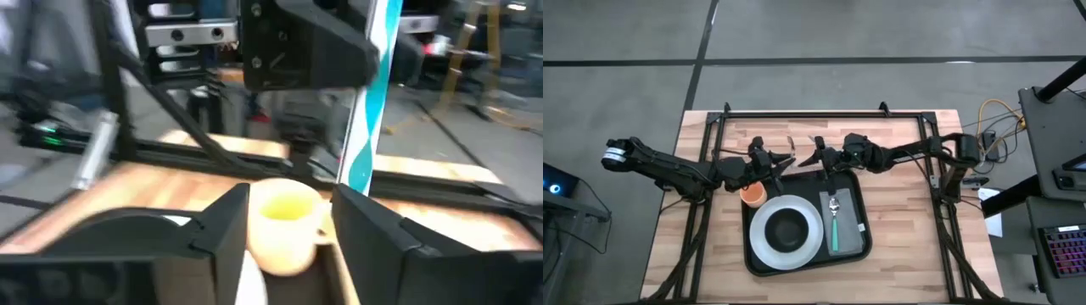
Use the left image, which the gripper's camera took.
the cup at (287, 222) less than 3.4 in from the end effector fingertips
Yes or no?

no

